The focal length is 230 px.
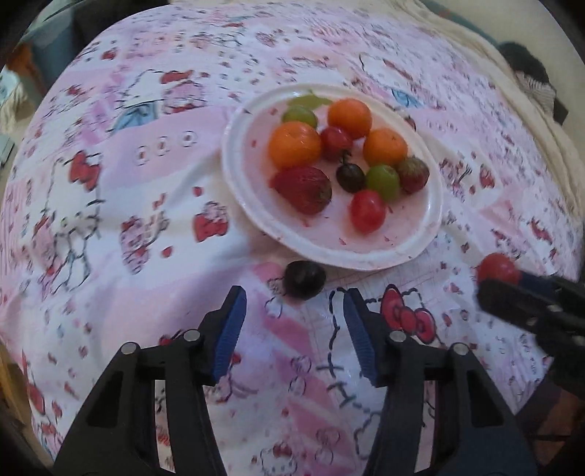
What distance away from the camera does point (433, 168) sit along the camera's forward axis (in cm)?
18.7

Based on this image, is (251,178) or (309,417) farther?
(251,178)

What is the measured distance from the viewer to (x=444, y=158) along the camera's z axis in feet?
0.689

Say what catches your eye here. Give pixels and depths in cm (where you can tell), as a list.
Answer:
- red tomato (497, 267)
- dark grape (304, 280): 13.2 cm
- white plate (431, 223): 16.3 cm

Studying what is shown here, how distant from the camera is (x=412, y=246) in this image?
152 millimetres

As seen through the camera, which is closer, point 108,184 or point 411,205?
point 108,184

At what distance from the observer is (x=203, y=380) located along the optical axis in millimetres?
61

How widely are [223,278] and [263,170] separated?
3.53 inches

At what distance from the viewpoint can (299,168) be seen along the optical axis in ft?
0.518

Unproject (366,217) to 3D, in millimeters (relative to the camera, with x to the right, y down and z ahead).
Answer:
(53, -13, 159)

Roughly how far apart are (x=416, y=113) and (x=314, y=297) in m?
0.252

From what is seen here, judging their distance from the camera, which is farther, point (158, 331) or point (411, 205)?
point (411, 205)

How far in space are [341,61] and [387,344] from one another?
12.85 inches

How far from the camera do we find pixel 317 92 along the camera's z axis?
205mm

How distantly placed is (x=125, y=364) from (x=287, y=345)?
99 millimetres

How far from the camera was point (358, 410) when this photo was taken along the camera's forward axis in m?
0.106

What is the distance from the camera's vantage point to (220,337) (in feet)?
0.249

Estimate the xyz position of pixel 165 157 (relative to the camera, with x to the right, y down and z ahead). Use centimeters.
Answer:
(-10.5, -6.3, 15.4)
